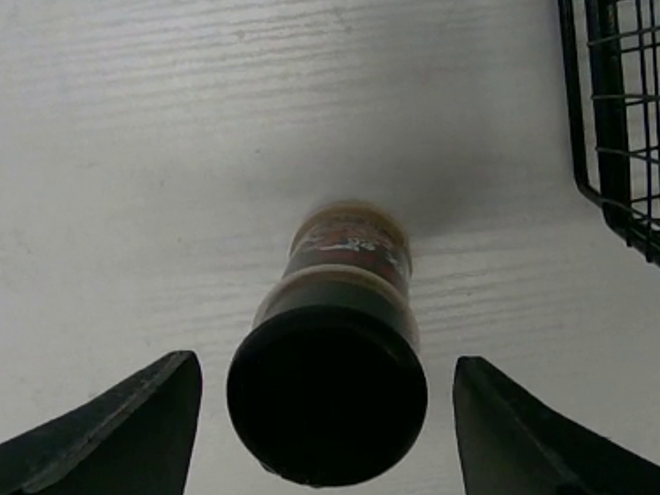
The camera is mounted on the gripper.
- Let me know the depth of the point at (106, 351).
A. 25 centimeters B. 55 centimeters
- A
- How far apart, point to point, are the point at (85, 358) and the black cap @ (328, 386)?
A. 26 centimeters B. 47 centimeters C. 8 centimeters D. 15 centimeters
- D
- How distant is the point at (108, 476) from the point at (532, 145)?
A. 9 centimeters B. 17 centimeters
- B
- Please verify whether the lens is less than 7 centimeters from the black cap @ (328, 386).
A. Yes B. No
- B
